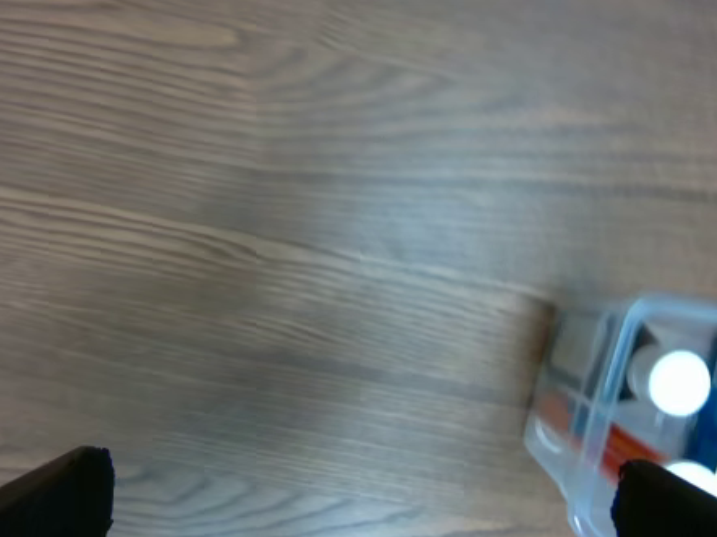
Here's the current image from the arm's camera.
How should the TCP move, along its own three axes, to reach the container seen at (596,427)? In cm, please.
It's 11.5 centimetres right, 10.0 centimetres down and 13.1 centimetres forward in the gripper's frame.
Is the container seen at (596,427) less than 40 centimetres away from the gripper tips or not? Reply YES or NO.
YES.
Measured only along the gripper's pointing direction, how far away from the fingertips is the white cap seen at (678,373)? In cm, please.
12.9 centimetres from the fingertips.
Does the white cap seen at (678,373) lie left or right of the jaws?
That's right.
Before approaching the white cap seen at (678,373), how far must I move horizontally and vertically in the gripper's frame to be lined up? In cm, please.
Shift 14.6 centimetres right and 6.8 centimetres down.
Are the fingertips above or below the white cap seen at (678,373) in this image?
The fingertips appear below the white cap seen at (678,373) in the image.
